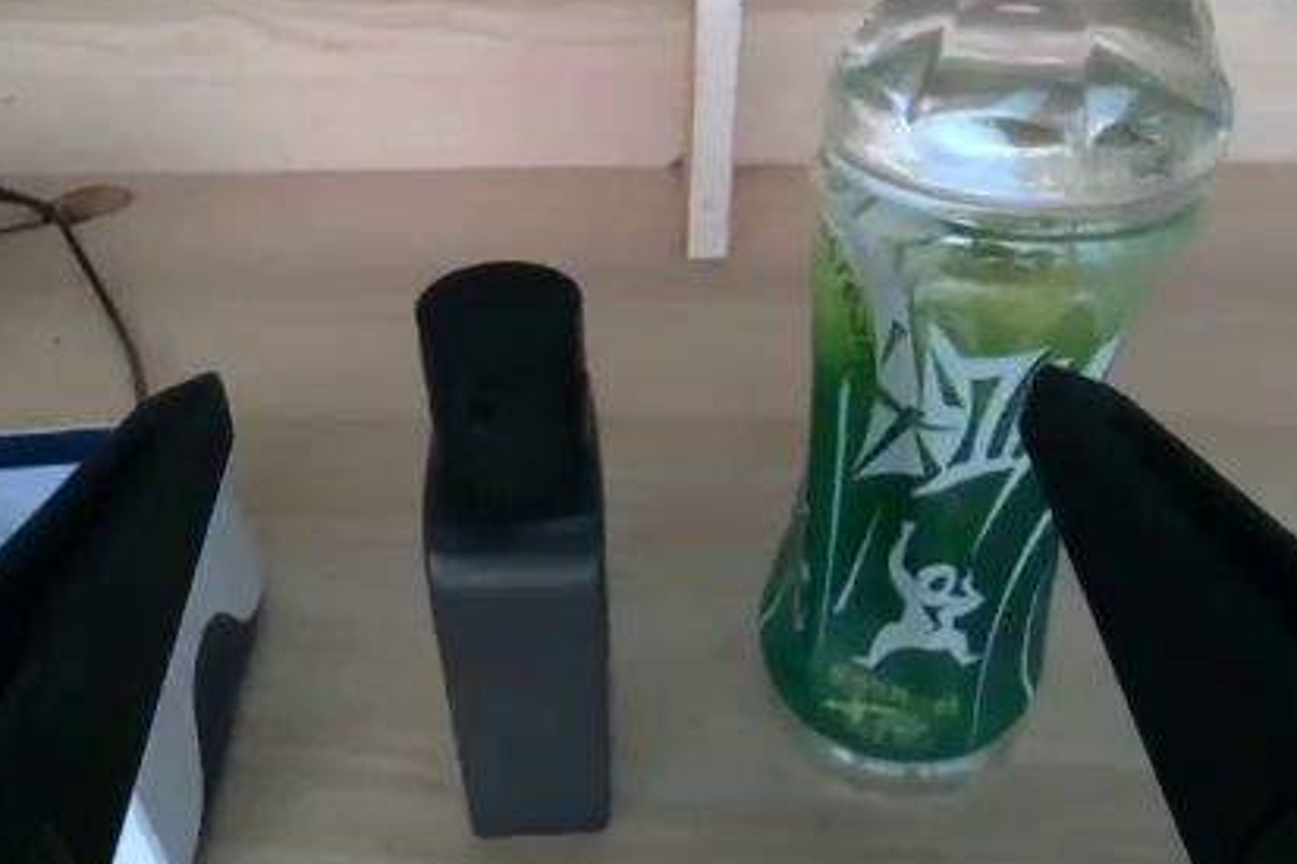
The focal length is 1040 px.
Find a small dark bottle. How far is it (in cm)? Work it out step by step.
Location: (516, 475)
Opposite edges: (425, 553), (603, 546)
Span in pixels = sqrt((603 - 425)**2 + (553 - 546)**2) = 178 px
True span ~ 3.3 cm
Distance from the camera = focal length * true span / span in pixels = 1040 * 3.3 / 178 = 19.3 cm
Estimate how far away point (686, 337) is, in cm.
43.9
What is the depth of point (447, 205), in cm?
55.0
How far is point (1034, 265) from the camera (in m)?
0.17
